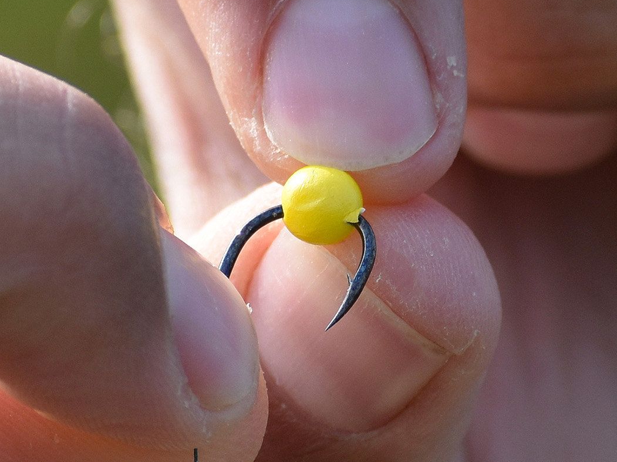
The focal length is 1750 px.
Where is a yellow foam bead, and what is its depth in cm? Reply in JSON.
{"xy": [321, 204], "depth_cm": 12.4}
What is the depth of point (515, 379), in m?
0.177
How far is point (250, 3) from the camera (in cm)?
12.6
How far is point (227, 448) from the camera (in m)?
0.122
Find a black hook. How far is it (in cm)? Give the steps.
Pixel: (277, 216)
Endpoints: (233, 238), (370, 270)
Size in the image = sqrt((370 - 233)^2 + (270 - 238)^2) = 141 px
Real size: about 1.0 cm
Depth = focal length * real size / size in the image = 1750 * 1.0 / 141 = 12.4 cm
